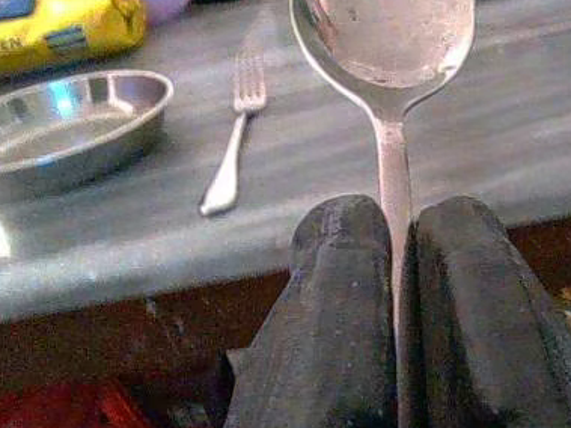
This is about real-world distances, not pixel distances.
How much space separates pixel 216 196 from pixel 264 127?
3.52 inches

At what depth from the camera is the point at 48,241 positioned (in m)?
0.336

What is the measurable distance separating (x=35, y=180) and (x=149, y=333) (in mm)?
115

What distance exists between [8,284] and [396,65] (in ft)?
0.801

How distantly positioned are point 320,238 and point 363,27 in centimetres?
7.2

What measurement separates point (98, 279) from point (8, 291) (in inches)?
1.73

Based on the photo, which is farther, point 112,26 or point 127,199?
point 112,26

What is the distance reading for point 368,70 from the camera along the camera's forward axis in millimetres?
136

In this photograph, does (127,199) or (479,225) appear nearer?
(479,225)

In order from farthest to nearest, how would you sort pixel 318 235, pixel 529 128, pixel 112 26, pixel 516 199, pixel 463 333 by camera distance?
pixel 112 26
pixel 529 128
pixel 516 199
pixel 318 235
pixel 463 333

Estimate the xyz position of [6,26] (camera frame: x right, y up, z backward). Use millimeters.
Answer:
(-255, 173, -592)

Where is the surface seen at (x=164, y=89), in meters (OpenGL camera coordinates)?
(-0.081, 0.085, -0.426)

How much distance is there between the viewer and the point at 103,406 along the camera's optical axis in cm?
86.1

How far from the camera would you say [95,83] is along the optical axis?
1.518 feet

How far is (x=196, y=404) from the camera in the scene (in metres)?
1.028

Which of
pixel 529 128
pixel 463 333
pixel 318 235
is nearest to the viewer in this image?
pixel 463 333

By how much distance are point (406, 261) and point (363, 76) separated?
52 millimetres

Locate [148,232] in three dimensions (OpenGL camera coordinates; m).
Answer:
(-0.069, -0.010, -0.322)

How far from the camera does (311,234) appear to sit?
0.283 feet

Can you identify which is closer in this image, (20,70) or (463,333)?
(463,333)

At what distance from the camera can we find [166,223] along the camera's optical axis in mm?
325

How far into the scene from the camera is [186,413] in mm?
1039

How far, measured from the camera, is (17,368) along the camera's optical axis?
34.2 cm
